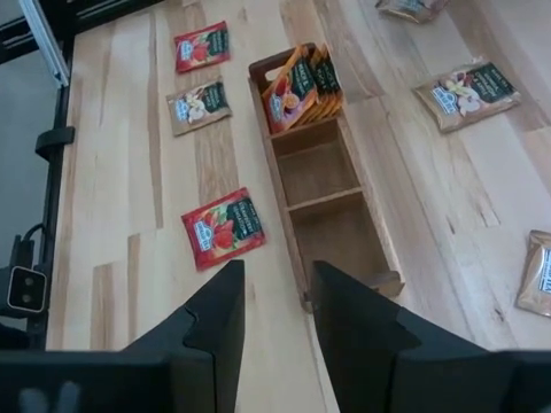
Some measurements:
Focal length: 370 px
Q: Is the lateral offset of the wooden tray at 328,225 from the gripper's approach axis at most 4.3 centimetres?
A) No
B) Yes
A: A
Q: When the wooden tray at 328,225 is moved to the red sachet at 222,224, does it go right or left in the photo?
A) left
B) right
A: A
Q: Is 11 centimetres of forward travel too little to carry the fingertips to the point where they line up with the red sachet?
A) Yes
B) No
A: A
